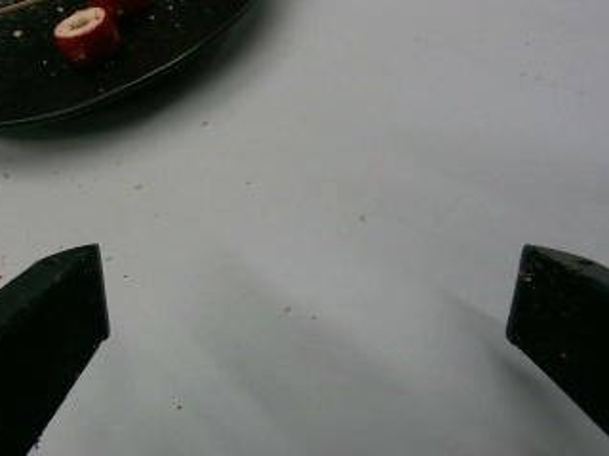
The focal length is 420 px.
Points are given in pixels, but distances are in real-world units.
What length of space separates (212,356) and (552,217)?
0.107 meters

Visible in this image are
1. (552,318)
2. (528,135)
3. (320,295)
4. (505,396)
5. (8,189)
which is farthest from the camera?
(8,189)

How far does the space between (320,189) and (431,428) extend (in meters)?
0.079

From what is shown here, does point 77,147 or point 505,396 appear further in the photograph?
point 77,147

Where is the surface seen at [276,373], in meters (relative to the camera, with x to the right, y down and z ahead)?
(-0.008, 0.039, 0.111)

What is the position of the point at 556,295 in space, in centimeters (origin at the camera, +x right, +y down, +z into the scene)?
(4.5, 1.2, 7.8)

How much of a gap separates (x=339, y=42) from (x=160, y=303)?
14.0cm

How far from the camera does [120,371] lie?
11.6cm

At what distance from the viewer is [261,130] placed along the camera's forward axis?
0.544ft

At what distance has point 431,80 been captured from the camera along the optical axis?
16.8 cm

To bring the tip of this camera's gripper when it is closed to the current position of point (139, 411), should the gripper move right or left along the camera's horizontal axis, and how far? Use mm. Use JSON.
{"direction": "left", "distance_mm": 44}

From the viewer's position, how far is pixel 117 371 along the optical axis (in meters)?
0.116

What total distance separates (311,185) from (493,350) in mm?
75

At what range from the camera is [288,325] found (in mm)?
118

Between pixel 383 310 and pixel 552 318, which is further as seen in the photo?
pixel 383 310

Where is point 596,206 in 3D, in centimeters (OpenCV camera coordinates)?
(8.4, -0.6, 12.7)

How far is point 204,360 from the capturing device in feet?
0.378

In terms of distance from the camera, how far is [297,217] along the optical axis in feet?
0.456

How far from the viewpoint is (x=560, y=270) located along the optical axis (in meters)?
0.077

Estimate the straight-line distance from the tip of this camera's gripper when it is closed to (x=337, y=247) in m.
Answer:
0.021

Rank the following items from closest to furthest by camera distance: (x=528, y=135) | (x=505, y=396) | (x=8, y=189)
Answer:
1. (x=505, y=396)
2. (x=528, y=135)
3. (x=8, y=189)

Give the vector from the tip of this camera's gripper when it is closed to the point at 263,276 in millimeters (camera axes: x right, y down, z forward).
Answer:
(-12, 9, 15)

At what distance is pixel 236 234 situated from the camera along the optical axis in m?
0.139

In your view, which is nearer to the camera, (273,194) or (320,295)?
(320,295)

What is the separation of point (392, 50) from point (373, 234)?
0.095 metres

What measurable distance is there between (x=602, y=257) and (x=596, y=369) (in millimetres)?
58

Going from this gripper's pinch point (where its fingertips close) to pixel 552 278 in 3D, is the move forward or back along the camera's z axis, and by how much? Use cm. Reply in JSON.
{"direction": "back", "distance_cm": 3.4}
